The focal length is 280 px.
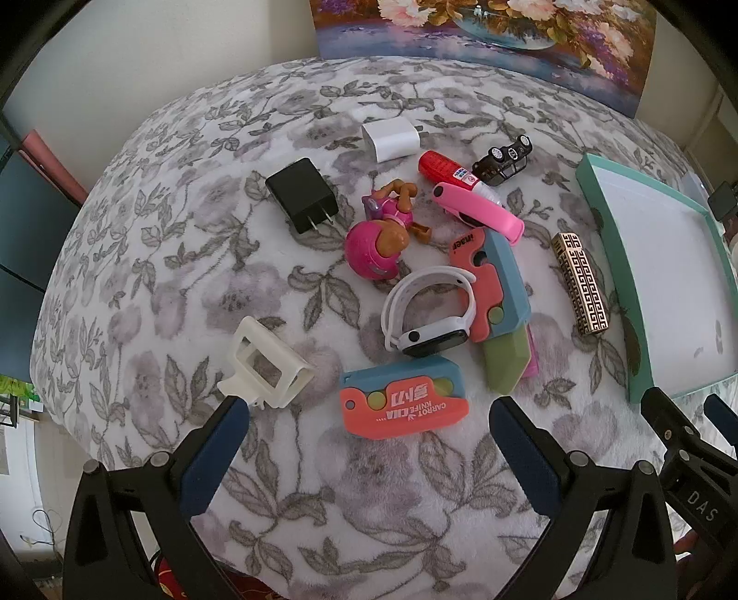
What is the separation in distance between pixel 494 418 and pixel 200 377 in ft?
0.658

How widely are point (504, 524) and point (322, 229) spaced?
0.835ft

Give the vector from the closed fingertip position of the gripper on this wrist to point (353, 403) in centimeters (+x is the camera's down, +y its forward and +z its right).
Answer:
(1.3, 2.2, -0.8)

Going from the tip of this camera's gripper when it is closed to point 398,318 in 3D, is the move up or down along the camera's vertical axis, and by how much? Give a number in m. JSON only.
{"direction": "up", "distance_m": 0.034}

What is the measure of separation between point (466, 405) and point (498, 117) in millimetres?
311

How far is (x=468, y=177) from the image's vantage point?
0.194 m

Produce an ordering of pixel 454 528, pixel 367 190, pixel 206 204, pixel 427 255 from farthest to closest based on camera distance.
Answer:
pixel 206 204 → pixel 367 190 → pixel 427 255 → pixel 454 528

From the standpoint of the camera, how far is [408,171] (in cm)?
22.4

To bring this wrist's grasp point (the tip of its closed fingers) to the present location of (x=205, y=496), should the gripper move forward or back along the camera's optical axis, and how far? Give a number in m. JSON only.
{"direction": "back", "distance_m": 0.067}

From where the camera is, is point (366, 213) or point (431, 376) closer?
point (431, 376)

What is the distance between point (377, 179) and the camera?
0.225 m

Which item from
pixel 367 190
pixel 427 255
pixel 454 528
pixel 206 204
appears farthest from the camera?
pixel 206 204

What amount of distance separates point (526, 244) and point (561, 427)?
0.138 metres

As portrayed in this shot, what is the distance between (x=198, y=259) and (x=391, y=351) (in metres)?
0.193

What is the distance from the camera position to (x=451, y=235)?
20.0 cm

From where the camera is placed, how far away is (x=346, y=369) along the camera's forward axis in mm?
179

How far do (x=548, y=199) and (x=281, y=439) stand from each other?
292 mm

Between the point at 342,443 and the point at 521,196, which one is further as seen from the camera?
the point at 521,196

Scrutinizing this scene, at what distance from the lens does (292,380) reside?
15.2 centimetres

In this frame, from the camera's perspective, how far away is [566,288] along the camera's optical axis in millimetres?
177

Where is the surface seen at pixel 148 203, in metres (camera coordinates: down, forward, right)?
(-0.152, 0.271, -0.294)

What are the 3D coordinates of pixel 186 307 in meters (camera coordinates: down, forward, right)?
(-0.009, 0.209, -0.157)

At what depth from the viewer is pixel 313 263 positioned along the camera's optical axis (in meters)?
0.206

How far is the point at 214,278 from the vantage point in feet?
0.701

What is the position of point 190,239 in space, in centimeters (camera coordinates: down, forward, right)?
(-7.7, 23.3, -17.6)

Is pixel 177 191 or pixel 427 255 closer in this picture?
pixel 427 255

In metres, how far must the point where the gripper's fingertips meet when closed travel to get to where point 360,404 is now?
0.025
